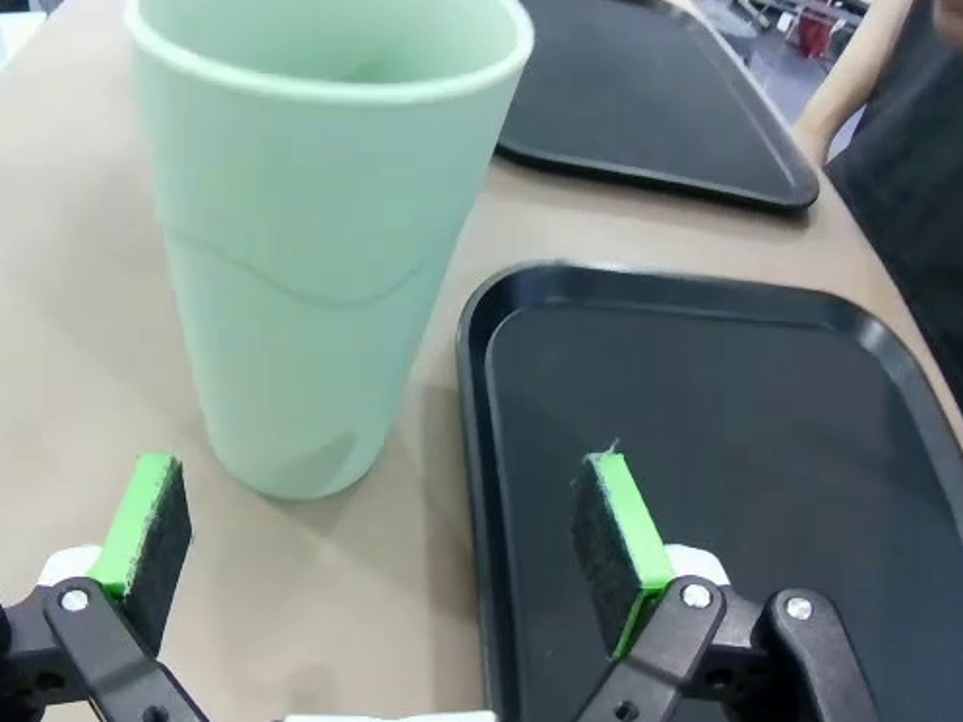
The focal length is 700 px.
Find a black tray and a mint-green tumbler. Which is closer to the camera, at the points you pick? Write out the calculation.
Black tray: at (781, 430), depth ≈ 27.6 cm
Mint-green tumbler: at (380, 126), depth ≈ 11.7 cm
Compare the depths: 11.7 < 27.6
Closer: mint-green tumbler
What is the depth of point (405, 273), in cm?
15.6
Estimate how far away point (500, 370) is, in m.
0.280
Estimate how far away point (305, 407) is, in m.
0.187
